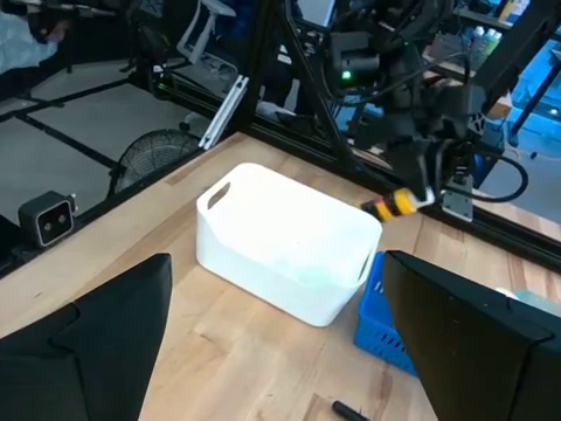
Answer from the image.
Please tell me the depth of the spot at (x=82, y=359) as seen from the camera. A rough figure will do. 58 mm
Please tell me the depth of the bottle at (x=396, y=205) as seen from the camera. A rough figure will do. 500 mm
Please tell me the depth of the spot at (x=81, y=291) as seen from the camera. A rough figure will do. 375 mm
